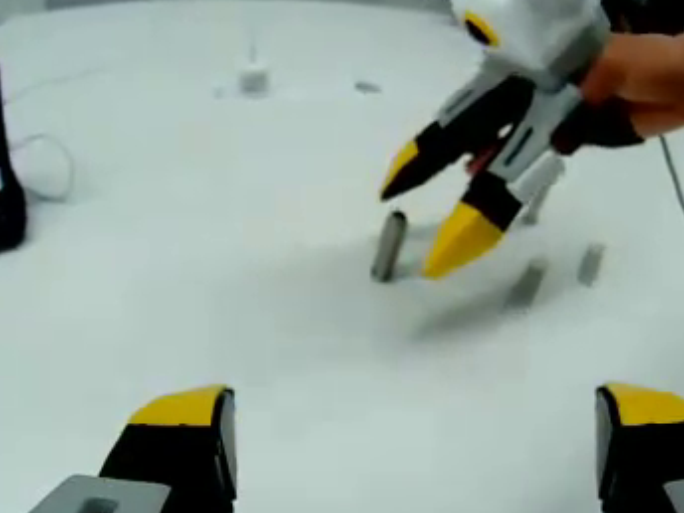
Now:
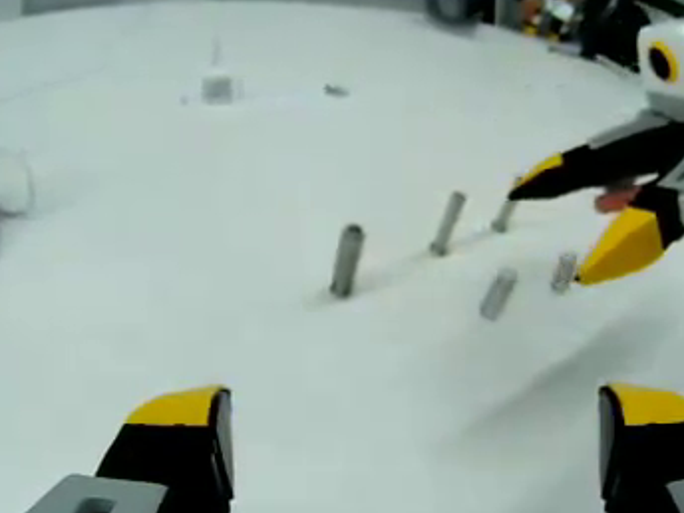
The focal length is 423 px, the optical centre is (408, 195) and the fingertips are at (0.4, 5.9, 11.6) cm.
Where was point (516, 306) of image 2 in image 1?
[543, 298]
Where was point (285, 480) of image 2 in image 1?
[293, 469]
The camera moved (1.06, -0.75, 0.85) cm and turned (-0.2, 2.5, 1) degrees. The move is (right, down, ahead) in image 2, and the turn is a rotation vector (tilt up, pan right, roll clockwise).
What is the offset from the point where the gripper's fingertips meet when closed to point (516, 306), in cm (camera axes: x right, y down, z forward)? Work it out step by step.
Same point in image 1: (543, 298)
Lens distortion: small
Without the rotation = (543, 298) rotated by (0.2, -2.5, -1) degrees = (525, 293)
Parallax in y = 293 - 306 = -13 px
Pixels from centre = 293 - 195 = 98 px
Depth = (focal length · move down - pixels from centre · move ahead) / parallax = (423 · (-0.75) - 98 · 0.85) / (-13) = (-317.25 - 83.3) / (-13) = -400.55 / (-13) = 30.8 cm
Right of the camera ≈ 8.2 cm
Down from the camera ≈ 8.5 cm
From the fingertips = (right, down, depth) - fingertips = (8.2, 8.5, 30.8) - (0.4, 5.9, 11.6) = (7.8, 2.6, 19.2) cm
Between the fingers? no
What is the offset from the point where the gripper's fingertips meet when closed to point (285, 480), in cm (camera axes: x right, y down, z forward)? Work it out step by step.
Same point in image 1: (293, 469)
Lens distortion: too large to triangulate
Depth by eye ≈ 17.0 cm
Right of the camera ≈ -6.2 cm
Down from the camera ≈ 14.3 cm
From the fingertips = (right, down, depth) - fingertips = (-6.2, 14.3, 17.0) - (0.4, 5.9, 11.6) = (-6.6, 8.4, 5.4) cm
Between the fingers? no
